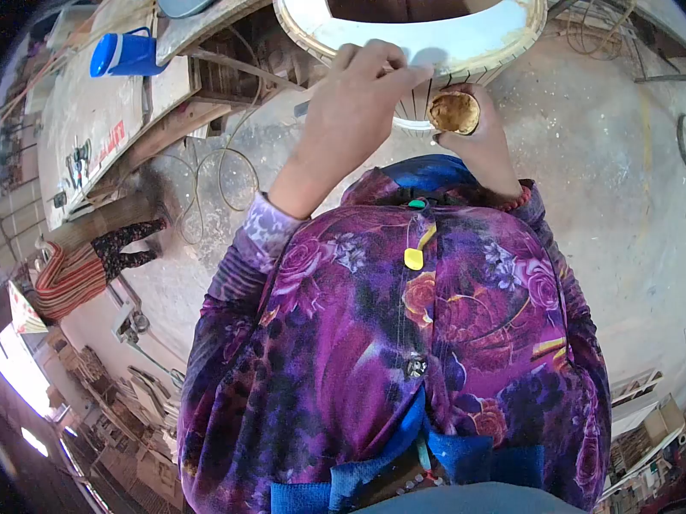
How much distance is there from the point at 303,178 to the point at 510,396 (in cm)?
23.0

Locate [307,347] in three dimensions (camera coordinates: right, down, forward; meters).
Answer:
(-0.023, 0.056, 0.158)

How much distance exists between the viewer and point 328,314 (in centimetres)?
16.5

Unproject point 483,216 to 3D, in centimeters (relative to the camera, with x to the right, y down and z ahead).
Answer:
(11.0, -3.2, 18.6)

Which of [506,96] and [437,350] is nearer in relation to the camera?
[437,350]

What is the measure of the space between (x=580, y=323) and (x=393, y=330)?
0.262 meters

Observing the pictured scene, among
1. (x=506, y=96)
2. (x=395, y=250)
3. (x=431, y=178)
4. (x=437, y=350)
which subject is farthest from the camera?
(x=506, y=96)

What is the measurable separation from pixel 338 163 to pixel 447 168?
0.161 metres

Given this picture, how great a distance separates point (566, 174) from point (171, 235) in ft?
7.948

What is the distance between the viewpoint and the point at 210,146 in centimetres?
131.0

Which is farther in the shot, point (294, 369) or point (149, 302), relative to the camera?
point (149, 302)

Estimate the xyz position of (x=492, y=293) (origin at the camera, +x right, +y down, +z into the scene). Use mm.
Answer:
(96, 23, 150)

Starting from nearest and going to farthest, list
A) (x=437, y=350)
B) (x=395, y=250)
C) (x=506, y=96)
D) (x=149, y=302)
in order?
(x=437, y=350)
(x=395, y=250)
(x=506, y=96)
(x=149, y=302)

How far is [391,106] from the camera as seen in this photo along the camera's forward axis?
18.3 cm

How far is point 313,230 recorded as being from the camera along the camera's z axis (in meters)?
0.216

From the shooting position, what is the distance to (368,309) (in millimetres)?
161

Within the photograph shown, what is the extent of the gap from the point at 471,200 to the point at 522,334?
6.88 inches

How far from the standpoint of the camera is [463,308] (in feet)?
0.493

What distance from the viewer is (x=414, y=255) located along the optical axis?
0.169 m

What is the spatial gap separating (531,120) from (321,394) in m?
1.325

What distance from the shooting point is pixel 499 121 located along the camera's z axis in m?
0.218

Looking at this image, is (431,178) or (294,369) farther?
(431,178)

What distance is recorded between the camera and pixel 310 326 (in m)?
0.164
